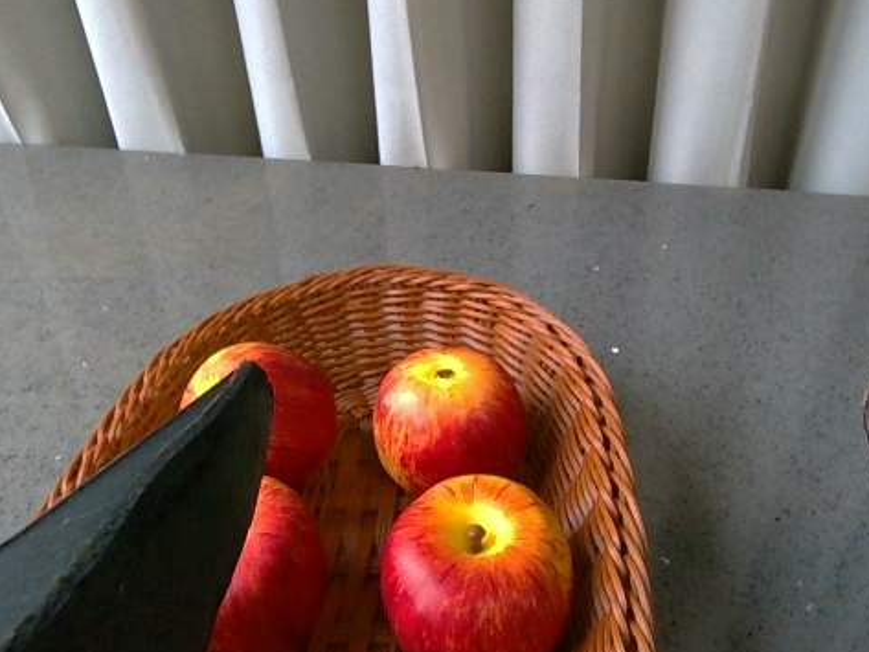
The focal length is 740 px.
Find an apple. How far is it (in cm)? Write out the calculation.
Pixel: (478, 568)
Edges: (381, 570), (572, 570)
Apparent span = 572 − 381 = 191 px
Actual span ≈ 6.9 cm
Distance from the camera = focal length × actual span / apparent span = 740 × 6.9 / 191 = 26.7 cm
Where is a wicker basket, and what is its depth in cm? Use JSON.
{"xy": [355, 320], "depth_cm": 42.6}
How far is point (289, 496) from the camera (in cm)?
28.6
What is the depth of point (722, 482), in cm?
38.8
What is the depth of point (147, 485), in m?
0.073
